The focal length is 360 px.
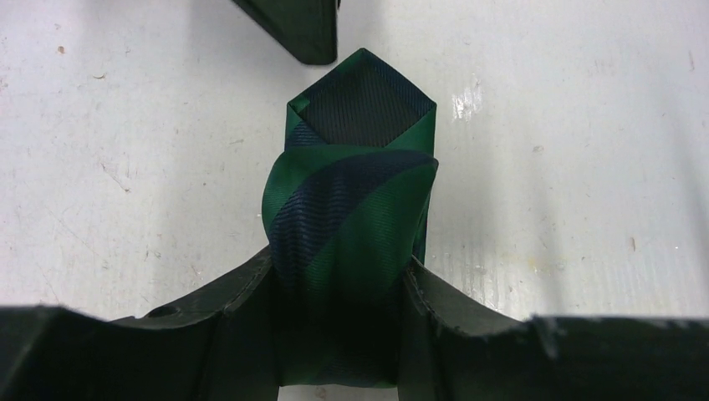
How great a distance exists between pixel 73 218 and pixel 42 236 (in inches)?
0.65

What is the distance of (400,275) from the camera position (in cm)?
10.7

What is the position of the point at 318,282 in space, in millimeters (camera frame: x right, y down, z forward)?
(-10, 23, 109)

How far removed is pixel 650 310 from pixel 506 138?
95mm

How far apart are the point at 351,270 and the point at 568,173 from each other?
11.8 cm

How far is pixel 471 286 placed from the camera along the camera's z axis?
15.7 centimetres

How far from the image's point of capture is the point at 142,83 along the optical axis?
0.18 meters

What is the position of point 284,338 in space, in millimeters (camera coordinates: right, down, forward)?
(-21, 42, 112)

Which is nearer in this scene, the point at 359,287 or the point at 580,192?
the point at 359,287

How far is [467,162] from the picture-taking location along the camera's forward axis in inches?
6.62

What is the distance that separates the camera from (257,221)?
16.7cm

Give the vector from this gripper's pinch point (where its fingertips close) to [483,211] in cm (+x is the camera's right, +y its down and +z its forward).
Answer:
(6.4, -1.4, 1.4)

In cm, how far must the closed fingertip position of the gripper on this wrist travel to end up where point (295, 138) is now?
5.7

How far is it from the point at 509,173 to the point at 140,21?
8.12 inches

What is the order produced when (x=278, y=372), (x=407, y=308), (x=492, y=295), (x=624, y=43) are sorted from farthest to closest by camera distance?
(x=624, y=43) → (x=492, y=295) → (x=278, y=372) → (x=407, y=308)

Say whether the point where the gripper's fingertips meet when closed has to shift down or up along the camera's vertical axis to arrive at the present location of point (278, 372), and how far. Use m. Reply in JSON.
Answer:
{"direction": "down", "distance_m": 0.035}

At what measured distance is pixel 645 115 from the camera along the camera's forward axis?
0.17 metres

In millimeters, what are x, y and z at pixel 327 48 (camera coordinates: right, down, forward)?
(-8, -51, 117)

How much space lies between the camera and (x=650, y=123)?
0.549ft

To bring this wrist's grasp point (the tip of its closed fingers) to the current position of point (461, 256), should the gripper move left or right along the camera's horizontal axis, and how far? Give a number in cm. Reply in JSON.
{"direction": "right", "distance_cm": 5.3}

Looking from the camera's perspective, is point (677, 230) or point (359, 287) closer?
point (359, 287)

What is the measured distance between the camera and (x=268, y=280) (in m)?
0.10

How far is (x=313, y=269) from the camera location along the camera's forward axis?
0.11 m

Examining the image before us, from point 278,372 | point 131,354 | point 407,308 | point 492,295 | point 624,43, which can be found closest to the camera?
point 131,354

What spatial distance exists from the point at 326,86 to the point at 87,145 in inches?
4.87

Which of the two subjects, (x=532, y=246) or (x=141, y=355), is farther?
(x=532, y=246)

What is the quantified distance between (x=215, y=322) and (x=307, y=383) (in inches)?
2.91
